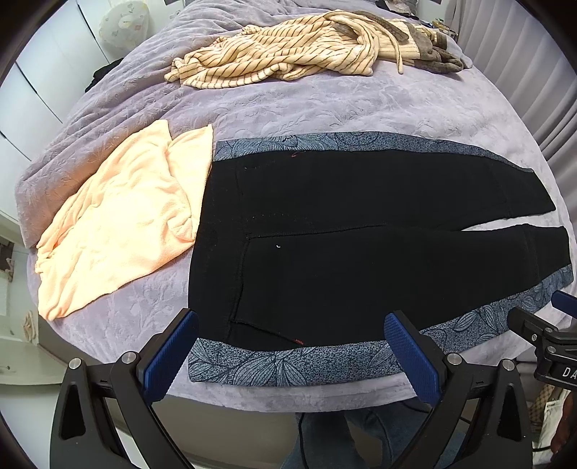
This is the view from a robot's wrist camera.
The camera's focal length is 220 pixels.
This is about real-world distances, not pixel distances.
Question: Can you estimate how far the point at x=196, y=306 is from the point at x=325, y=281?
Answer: 0.162 m.

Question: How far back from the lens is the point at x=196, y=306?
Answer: 0.254 m.

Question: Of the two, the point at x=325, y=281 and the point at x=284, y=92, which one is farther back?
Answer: The point at x=284, y=92.

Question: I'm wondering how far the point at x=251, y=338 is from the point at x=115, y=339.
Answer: 0.228 m.

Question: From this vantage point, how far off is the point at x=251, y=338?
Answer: 0.237 m.

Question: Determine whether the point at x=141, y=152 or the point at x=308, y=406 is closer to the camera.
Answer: The point at x=308, y=406.

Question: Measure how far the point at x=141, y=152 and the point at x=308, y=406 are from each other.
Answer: 0.524 m.

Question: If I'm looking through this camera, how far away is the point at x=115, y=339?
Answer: 0.242 m.

